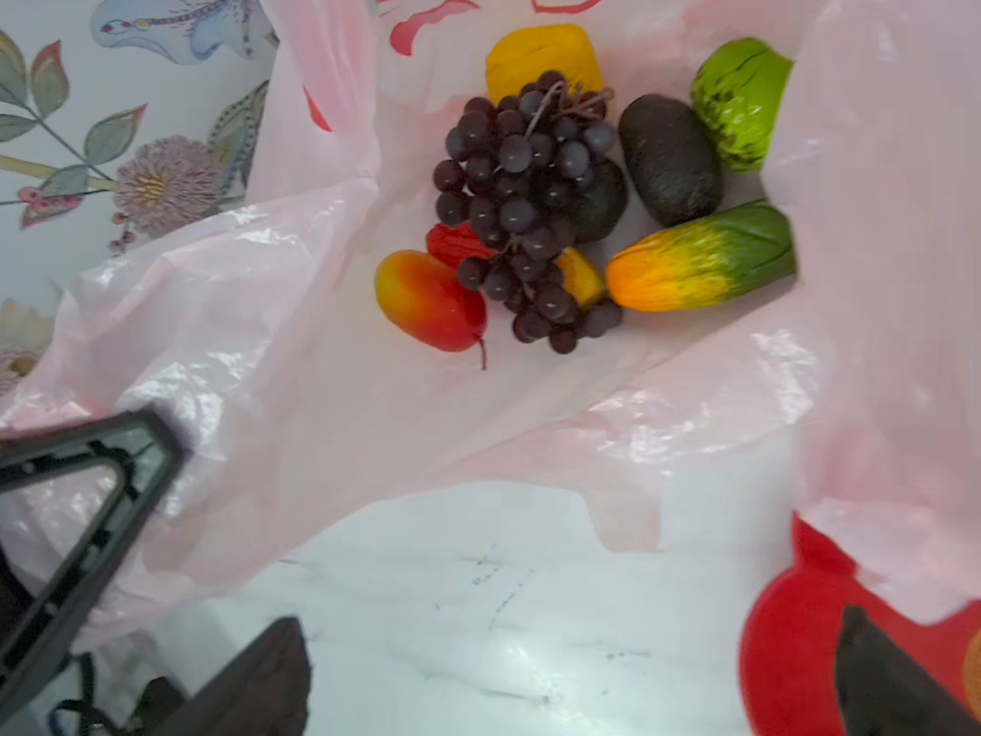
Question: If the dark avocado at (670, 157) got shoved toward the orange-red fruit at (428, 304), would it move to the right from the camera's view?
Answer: no

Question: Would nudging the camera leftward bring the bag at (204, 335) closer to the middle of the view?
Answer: yes

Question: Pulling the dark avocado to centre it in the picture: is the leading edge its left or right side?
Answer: left

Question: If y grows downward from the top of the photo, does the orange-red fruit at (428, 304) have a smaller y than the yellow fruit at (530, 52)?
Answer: no

